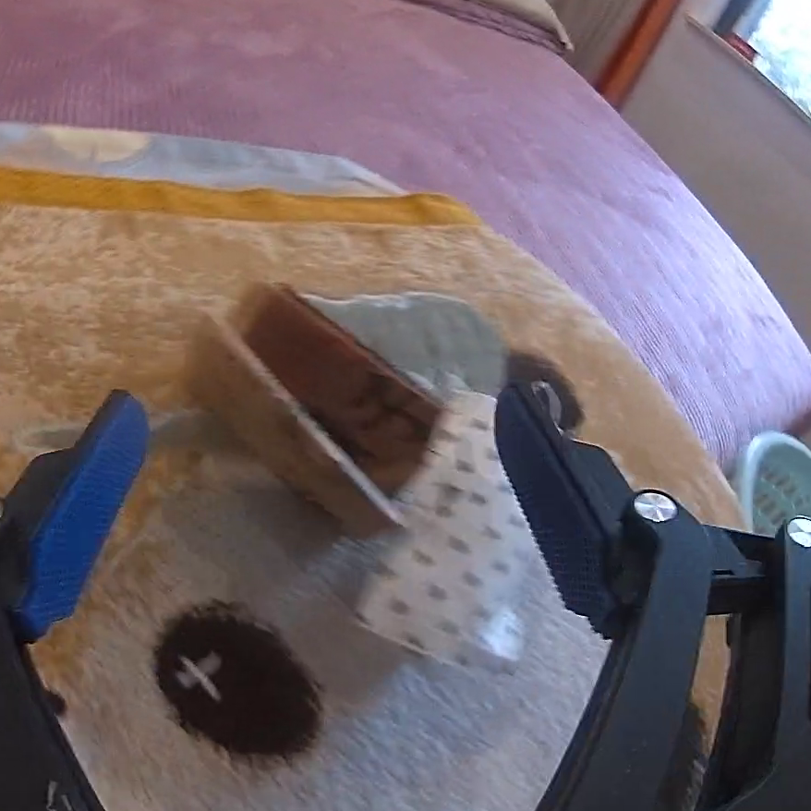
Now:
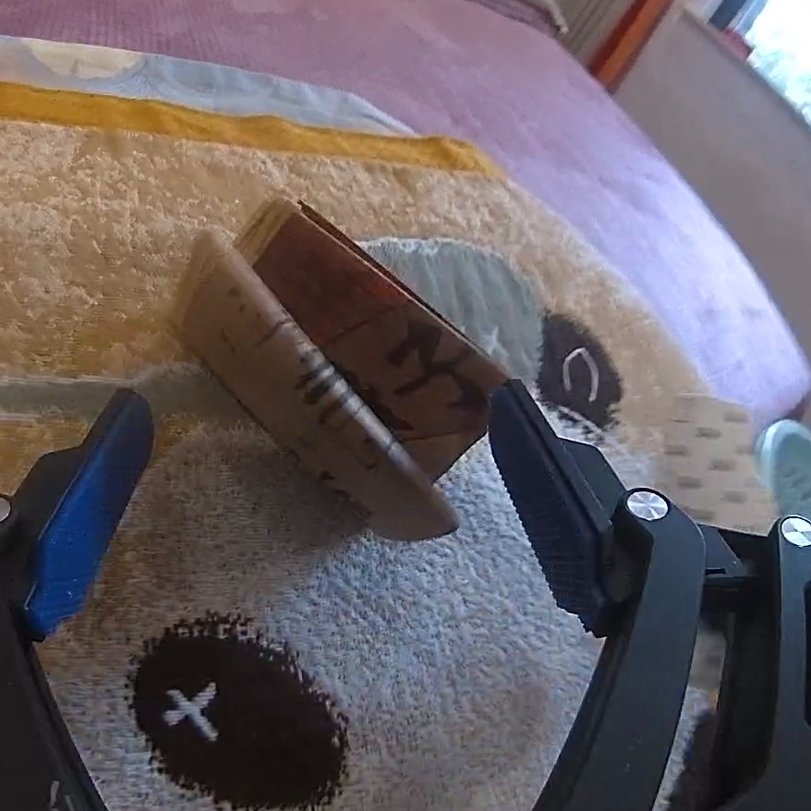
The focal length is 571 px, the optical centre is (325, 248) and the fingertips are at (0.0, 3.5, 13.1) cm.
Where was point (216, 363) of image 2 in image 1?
[219, 409]
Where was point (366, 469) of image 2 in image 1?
[331, 493]
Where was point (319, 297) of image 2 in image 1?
[296, 355]
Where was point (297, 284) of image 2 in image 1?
[279, 346]
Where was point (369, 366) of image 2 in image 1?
[338, 407]
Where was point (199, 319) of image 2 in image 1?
[204, 376]
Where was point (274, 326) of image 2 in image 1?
[259, 381]
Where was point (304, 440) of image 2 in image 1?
[290, 467]
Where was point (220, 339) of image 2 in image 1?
[220, 390]
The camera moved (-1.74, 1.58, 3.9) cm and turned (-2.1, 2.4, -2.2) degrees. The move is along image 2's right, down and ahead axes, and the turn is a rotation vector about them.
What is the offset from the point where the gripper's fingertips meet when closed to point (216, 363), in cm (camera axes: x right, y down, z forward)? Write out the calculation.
Same point in image 1: (219, 409)
Lens distortion: too large to triangulate
Estimated depth ≈ 14.0 cm
Right of the camera ≈ -2.8 cm
Down from the camera ≈ 2.9 cm
Offset = (right, down, depth) - fingertips = (-2.8, 2.9, 14.0) - (0.0, 3.5, 13.1) = (-2.8, -0.6, 0.9) cm
Between the fingers? maybe
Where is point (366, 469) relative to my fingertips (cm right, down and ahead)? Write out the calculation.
Same point in image 1: (331, 493)
Lens distortion: large, but it mostly cancels out here
Without the rotation = (331, 493) rotated by (2.1, -2.4, 2.2) degrees = (298, 468)
Parallax in x = 298 - 366 = -68 px
Pixels from centre = 298 - 325 = -27 px
Depth = (focal length · move right - pixels from centre · move ahead) / parallax = (571 · (-1.74) - (-27) · 3.9) / (-68) = (-993.54 - (-105.3)) / (-68) = -888.24 / (-68) = 13.1 cm
Right of the camera ≈ 1.0 cm
Down from the camera ≈ 5.4 cm
Offset = (right, down, depth) - fingertips = (1.0, 5.4, 13.1) - (0.0, 3.5, 13.1) = (1.0, 1.9, 0.0) cm
Between the fingers? no
